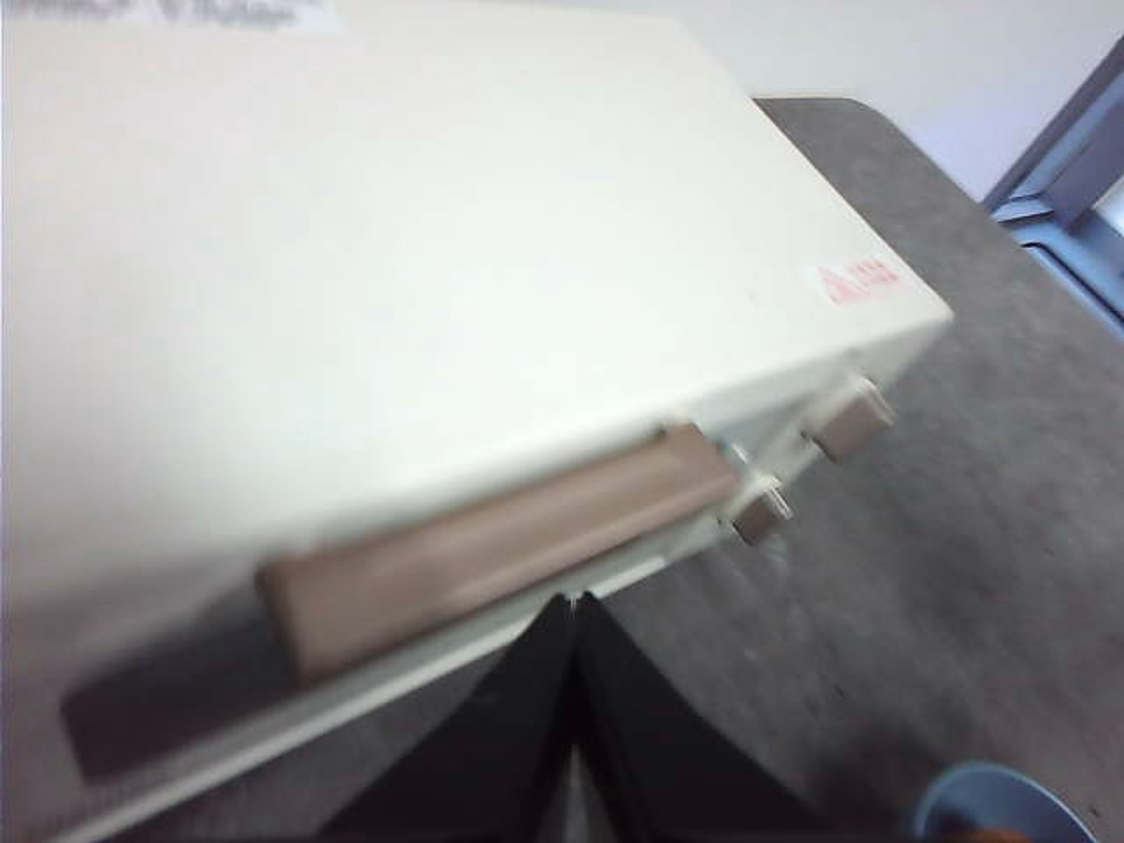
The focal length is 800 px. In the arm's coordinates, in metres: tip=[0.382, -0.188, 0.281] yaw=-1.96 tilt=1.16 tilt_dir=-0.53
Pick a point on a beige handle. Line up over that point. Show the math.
Beige handle: pixel (501, 547)
Where the gripper would land: (508, 736)
Offset right in the picture ~ -0.002 m
Offset up in the picture ~ 0.050 m
Picture right, in the arm's axes = (cos(yaw), sin(yaw)) = (cos(-1.96), sin(-1.96)) = (-0.379, -0.925)
Picture up, in the arm's axes = (-sin(yaw), cos(yaw)) = (0.925, -0.379)
Move = offset right * picture right + offset up * picture up = -0.002 * (-0.379, -0.925) + 0.050 * (0.925, -0.379) = (0.047, -0.017) m
Goal = tip + move = (0.382, -0.188) + (0.047, -0.017) = (0.429, -0.205) m
Length of the move = sqrt(0.047**2 + (-0.017)**2) = 0.050 m
Lined up before moving (within 0.02 m)? 0.050 >= 0.02, so no
